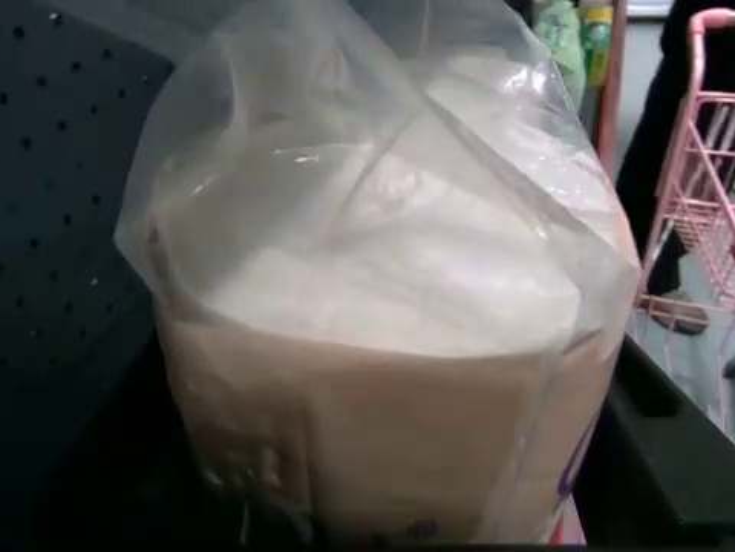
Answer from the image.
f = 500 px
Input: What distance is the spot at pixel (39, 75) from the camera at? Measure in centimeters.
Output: 29.1
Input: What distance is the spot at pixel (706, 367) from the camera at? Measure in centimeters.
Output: 143.6
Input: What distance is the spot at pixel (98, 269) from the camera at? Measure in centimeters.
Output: 33.5
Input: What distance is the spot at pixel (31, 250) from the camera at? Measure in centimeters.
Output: 29.1
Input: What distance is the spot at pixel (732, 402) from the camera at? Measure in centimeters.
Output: 133.4
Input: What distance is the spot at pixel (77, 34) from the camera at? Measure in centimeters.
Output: 31.1
